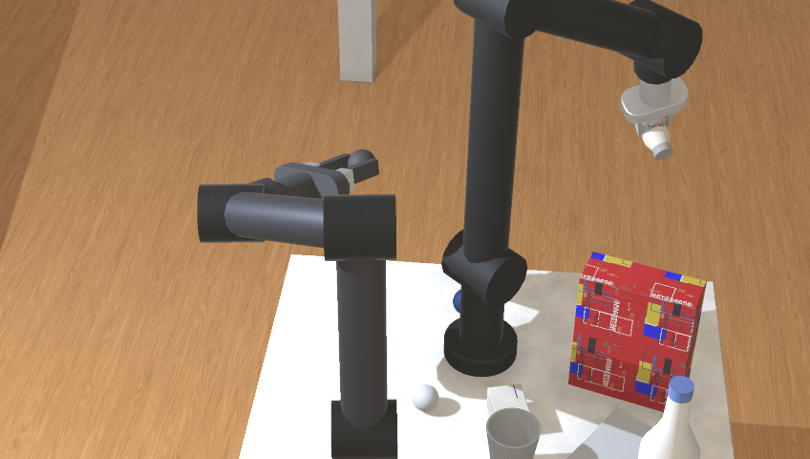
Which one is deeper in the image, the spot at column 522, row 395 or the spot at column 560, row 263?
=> the spot at column 560, row 263
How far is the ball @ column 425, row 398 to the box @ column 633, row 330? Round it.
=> 1 foot
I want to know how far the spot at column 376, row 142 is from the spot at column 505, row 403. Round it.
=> 6 feet
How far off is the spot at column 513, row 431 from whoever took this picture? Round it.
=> 6 feet
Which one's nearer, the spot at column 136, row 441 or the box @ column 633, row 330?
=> the box @ column 633, row 330
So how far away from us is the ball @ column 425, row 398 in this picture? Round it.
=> 7 feet
